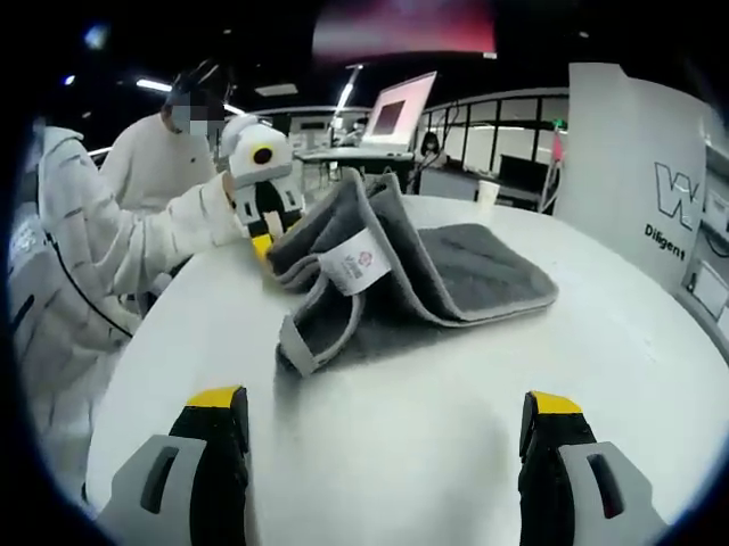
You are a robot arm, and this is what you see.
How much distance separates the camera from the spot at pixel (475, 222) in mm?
That's 527 mm.
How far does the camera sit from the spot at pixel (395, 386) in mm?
Depth: 145 mm.
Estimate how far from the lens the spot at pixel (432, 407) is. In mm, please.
I'd estimate 132 mm.
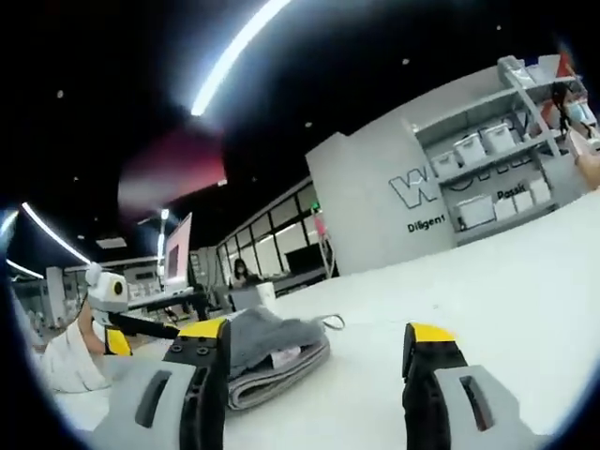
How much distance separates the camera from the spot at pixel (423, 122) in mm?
That's 2036 mm.
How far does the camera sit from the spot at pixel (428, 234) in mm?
Depth: 2185 mm.
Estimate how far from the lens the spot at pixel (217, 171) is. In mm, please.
I'd estimate 572 mm.
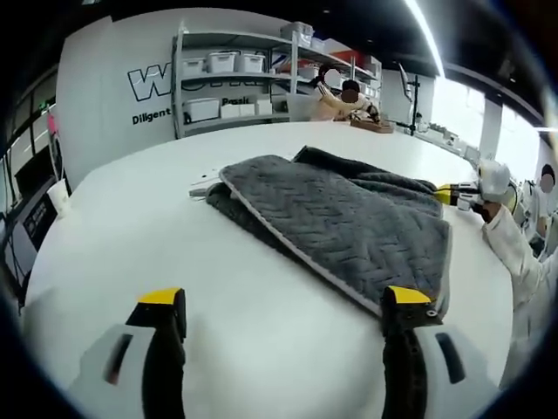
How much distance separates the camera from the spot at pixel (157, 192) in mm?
That's 296 mm.
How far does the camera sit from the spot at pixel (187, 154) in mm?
Depth: 499 mm.
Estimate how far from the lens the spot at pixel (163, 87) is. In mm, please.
I'd estimate 1598 mm.
